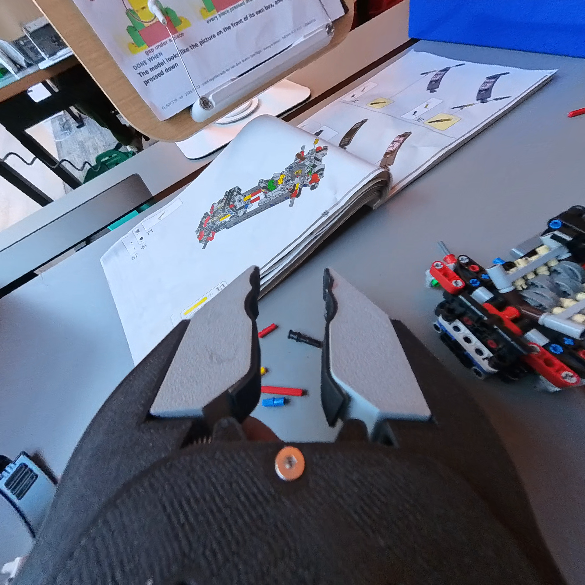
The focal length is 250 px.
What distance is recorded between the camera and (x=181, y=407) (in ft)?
0.21

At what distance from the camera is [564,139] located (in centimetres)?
22.5

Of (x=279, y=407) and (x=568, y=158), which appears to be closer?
(x=279, y=407)

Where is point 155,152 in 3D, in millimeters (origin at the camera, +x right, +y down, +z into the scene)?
(-230, -236, 413)

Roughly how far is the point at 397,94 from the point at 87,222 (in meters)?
0.46

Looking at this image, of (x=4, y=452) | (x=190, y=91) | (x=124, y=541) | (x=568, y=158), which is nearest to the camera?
(x=124, y=541)

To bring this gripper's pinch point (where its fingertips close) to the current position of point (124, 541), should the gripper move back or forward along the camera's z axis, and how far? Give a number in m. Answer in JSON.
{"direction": "back", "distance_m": 0.112}

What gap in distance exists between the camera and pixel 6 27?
917 millimetres

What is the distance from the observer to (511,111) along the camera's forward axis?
26.2 centimetres

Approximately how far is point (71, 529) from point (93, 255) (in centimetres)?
33.8

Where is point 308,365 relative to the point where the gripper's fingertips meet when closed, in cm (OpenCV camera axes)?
(1.2, 6.6, 2.1)

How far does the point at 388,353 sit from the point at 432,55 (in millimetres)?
484

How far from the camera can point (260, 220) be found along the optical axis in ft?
0.77

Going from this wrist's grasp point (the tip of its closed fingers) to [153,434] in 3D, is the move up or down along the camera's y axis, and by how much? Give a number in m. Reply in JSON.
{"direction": "down", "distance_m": 0.049}

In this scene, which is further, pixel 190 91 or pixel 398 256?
pixel 190 91

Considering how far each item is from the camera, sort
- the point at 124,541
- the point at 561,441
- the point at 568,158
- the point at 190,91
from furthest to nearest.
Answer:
1. the point at 190,91
2. the point at 568,158
3. the point at 561,441
4. the point at 124,541

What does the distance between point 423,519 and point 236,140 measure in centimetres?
35.1

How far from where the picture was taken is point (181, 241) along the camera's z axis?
26.6 cm

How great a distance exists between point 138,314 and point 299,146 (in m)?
0.23

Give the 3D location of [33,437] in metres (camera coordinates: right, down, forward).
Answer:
(-0.203, 0.114, 0.192)

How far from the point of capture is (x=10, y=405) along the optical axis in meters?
0.21

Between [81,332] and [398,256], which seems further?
[81,332]

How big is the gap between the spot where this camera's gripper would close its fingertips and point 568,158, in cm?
26.8

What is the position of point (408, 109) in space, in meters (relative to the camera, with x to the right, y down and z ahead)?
(0.142, -0.223, 0.299)

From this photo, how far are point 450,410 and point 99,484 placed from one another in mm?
82

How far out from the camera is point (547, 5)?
27.5 cm

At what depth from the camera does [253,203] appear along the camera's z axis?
0.811 feet
